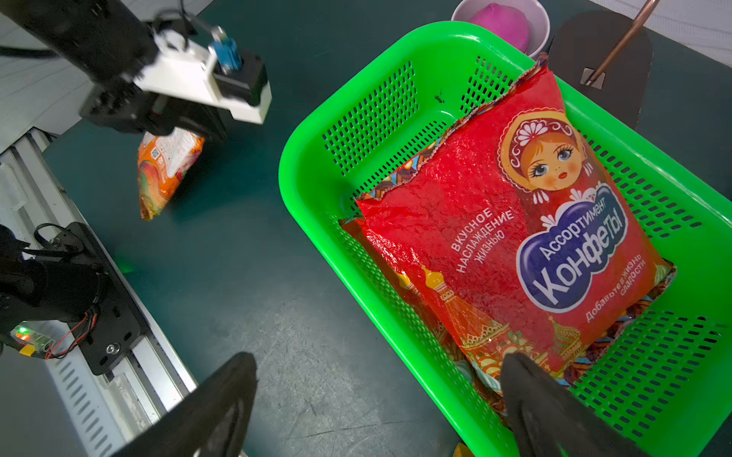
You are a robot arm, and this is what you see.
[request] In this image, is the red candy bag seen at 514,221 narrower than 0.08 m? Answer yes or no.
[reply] No.
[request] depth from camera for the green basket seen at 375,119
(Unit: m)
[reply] 0.304 m.
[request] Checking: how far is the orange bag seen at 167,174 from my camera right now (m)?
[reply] 0.323 m.
